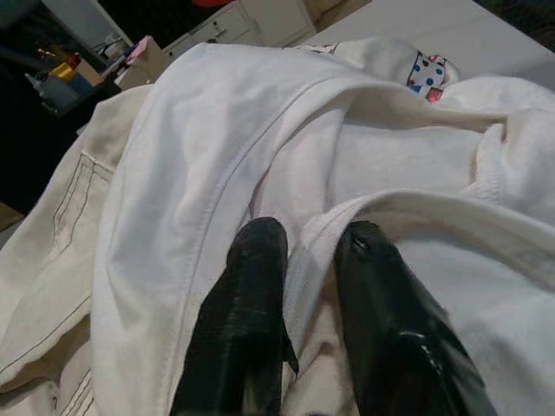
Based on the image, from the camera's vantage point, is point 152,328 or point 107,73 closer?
point 152,328

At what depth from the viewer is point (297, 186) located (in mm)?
121

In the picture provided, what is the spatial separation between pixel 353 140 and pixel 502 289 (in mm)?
69

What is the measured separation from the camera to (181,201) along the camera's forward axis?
0.128 m

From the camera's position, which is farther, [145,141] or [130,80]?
[130,80]

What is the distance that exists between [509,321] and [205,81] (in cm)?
13.8

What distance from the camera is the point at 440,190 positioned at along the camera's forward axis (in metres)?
0.120

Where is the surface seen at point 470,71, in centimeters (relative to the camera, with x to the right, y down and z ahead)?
(14.8, -10.6, 27.2)

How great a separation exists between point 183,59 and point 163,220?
9.1cm

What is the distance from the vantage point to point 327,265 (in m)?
0.090

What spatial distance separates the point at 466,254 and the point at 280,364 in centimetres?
6.7

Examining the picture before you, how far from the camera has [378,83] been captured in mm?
144

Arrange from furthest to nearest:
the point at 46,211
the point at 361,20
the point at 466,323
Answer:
1. the point at 361,20
2. the point at 46,211
3. the point at 466,323

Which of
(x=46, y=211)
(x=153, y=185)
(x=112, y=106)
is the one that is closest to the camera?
(x=153, y=185)

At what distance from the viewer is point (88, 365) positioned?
6.70 inches

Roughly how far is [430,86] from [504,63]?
0.091m

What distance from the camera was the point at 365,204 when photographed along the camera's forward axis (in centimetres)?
9.9

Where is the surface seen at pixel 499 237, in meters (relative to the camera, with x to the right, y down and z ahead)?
(0.062, 0.008, 0.098)

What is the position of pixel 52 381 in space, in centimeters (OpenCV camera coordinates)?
(-11.4, 8.7, 17.7)

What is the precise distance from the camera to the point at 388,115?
15.6 cm

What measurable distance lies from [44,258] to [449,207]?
31.7 cm

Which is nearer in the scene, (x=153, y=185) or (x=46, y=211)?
(x=153, y=185)

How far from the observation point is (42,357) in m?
0.168
